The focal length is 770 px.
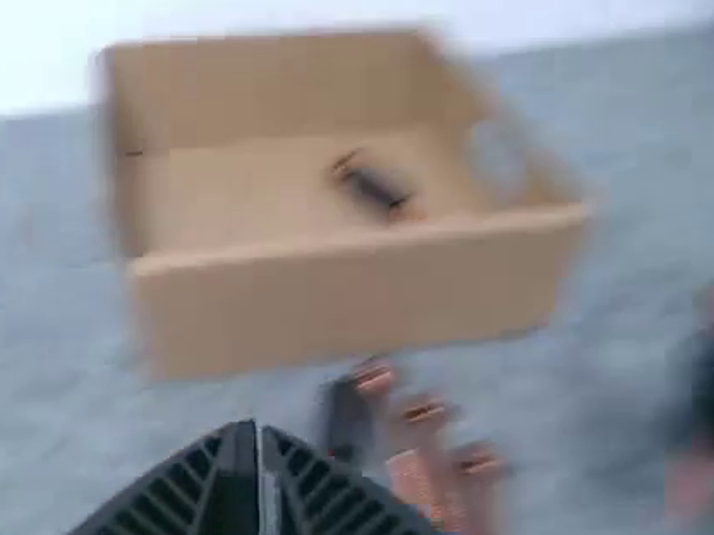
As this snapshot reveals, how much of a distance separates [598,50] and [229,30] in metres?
0.282

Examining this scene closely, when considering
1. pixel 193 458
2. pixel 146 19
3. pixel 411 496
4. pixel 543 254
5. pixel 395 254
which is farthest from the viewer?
pixel 146 19

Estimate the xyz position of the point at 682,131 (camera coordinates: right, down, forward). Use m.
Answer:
(0.208, -0.087, 0.520)

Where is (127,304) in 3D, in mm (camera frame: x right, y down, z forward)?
(-106, 17, 352)

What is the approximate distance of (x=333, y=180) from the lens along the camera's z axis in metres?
0.440

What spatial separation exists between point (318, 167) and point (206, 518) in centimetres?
35.6

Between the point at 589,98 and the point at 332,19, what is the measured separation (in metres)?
0.181

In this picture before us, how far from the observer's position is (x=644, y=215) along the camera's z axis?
1.451 feet

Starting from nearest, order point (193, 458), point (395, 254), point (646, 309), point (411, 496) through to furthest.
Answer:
point (193, 458) < point (411, 496) < point (395, 254) < point (646, 309)

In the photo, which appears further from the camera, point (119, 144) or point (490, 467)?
point (119, 144)

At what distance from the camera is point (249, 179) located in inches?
17.06

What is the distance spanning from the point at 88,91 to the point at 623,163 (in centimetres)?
33.2

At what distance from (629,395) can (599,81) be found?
298mm

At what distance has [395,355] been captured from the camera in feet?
1.125

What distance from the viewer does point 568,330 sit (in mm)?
365

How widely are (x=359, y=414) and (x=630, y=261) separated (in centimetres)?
18.7

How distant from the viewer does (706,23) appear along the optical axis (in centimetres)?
66.1

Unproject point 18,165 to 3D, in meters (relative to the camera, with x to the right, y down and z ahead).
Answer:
(-0.191, -0.058, 0.430)

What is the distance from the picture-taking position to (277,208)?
416 millimetres

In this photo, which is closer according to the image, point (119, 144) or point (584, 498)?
point (584, 498)

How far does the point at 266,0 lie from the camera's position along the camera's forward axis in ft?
1.637

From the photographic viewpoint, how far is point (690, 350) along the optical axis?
0.363 meters

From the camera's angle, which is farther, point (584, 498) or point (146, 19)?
point (146, 19)
